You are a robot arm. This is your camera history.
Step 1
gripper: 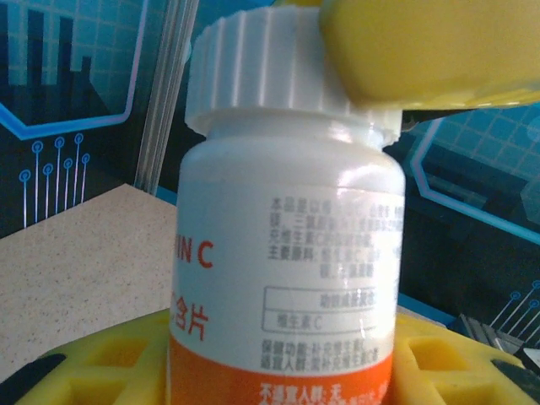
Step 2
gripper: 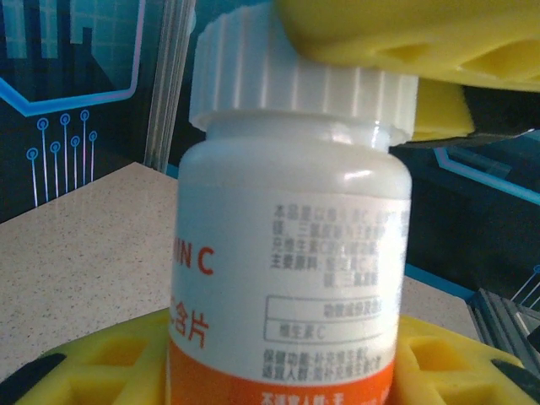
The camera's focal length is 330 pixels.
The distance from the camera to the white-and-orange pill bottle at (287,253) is 5.0 centimetres.
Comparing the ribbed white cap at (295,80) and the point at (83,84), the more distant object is the point at (83,84).
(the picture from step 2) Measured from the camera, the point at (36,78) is 40.6 centimetres away.
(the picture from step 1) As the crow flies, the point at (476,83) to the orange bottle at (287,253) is 3.5 centimetres.
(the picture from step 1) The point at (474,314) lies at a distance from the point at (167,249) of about 61.2 centimetres.
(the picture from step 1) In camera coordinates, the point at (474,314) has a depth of 65.6 centimetres.
